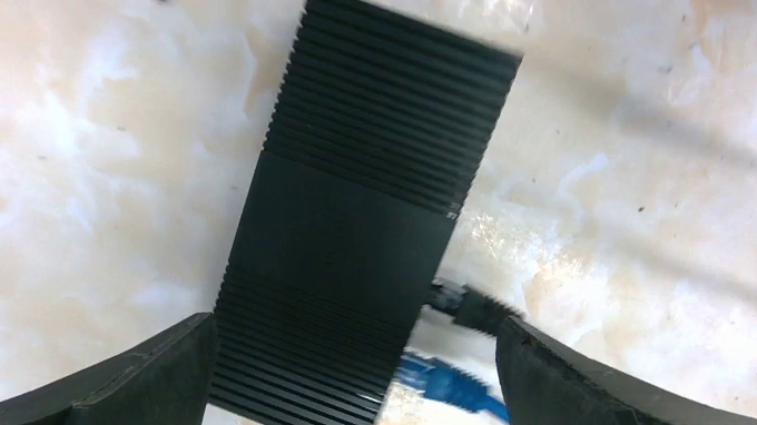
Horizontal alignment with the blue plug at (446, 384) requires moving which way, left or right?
Right.
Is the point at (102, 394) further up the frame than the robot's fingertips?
No.
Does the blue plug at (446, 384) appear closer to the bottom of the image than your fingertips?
Yes.
